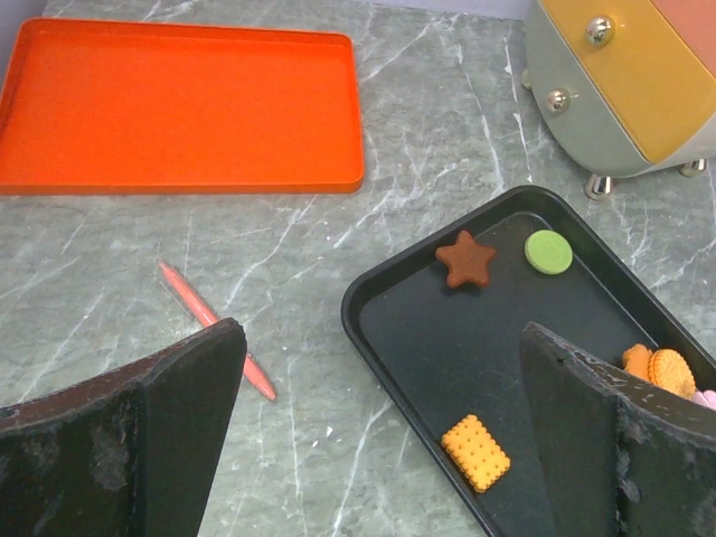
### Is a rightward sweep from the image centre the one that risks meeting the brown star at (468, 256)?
yes

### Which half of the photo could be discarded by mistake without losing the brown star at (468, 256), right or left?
left

